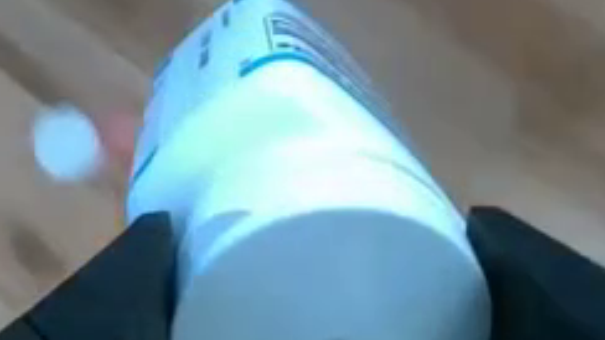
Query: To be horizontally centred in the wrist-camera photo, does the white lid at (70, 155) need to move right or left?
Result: right
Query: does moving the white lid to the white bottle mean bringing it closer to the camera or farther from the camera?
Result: closer
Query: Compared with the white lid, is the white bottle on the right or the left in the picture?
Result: right
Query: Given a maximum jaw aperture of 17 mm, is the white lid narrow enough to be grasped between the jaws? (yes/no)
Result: No.
